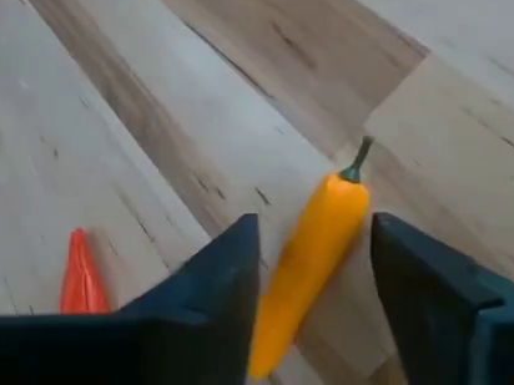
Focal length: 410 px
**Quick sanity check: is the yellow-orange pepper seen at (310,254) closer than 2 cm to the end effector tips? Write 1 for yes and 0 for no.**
1

